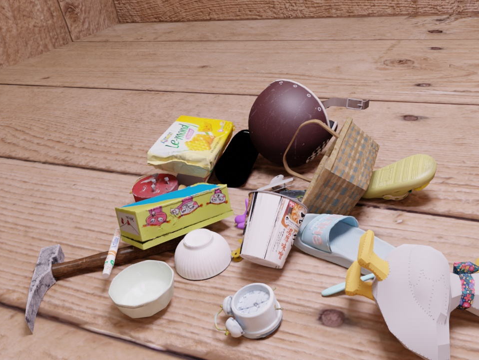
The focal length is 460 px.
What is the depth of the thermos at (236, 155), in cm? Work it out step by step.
Opposite edges: (248, 130), (218, 180)
Real size parallel to the image plane ~ 15.9 cm
Apparent size = sqrt((248 - 218)**2 + (180 - 130)**2) = 58 px
Depth = focal length * real size / apparent size = 460 * 15.9 / 58 = 126.1 cm
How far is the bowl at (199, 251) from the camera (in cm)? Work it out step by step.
Opposite edges: (174, 255), (231, 255)
Real size parallel to the image plane ~ 11.6 cm
Apparent size = 231 - 174 = 57 px
Depth = focal length * real size / apparent size = 460 * 11.6 / 57 = 93.6 cm
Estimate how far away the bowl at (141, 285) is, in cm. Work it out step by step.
Opposite edges: (108, 288), (173, 288)
Real size parallel to the image plane ~ 12.0 cm
Apparent size = 173 - 108 = 65 px
Depth = focal length * real size / apparent size = 460 * 12.0 / 65 = 84.9 cm
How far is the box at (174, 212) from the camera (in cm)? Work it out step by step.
Opposite edges: (120, 231), (229, 198)
Real size parallel to the image plane ~ 24.6 cm
Apparent size = sqrt((229 - 120)**2 + (231 - 198)**2) = 114 px
Depth = focal length * real size / apparent size = 460 * 24.6 / 114 = 99.3 cm
